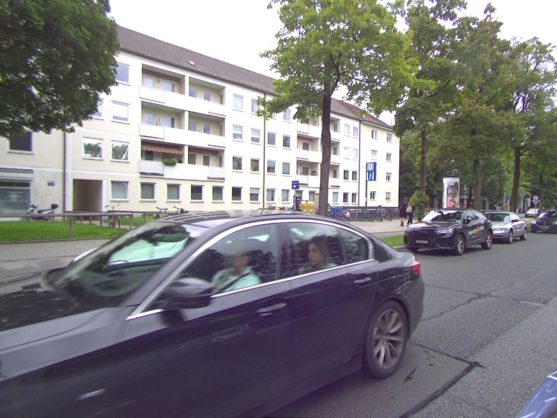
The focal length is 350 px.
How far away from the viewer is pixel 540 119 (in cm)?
2342

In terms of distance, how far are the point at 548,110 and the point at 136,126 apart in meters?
28.3

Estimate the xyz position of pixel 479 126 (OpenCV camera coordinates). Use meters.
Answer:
(12.21, -4.81, 20.89)

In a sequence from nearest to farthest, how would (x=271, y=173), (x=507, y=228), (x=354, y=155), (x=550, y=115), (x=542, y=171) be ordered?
(x=507, y=228) < (x=550, y=115) < (x=542, y=171) < (x=271, y=173) < (x=354, y=155)

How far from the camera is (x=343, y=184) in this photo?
45.2 metres

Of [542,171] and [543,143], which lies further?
[542,171]

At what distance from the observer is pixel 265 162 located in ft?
119

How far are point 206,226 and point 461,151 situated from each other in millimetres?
20850

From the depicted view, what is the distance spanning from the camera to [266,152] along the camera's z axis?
3645 centimetres

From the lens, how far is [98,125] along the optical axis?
25619mm

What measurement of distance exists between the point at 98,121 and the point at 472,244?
83.2 ft

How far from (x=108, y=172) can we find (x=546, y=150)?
103 ft

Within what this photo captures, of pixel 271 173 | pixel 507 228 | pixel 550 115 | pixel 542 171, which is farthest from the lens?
pixel 271 173

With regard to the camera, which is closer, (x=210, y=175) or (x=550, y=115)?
(x=550, y=115)

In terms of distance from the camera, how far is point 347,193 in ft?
153

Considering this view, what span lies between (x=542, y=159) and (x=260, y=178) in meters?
24.1

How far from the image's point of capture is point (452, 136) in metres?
23.4

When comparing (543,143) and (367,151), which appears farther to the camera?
(367,151)

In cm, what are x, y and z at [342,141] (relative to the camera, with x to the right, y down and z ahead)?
(826, -839, 4482)

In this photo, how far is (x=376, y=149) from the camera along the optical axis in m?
50.5

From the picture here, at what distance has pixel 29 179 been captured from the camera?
75.2 feet

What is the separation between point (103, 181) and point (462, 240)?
79.7ft

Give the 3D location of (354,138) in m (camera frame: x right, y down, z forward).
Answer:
(10.35, -9.19, 46.66)
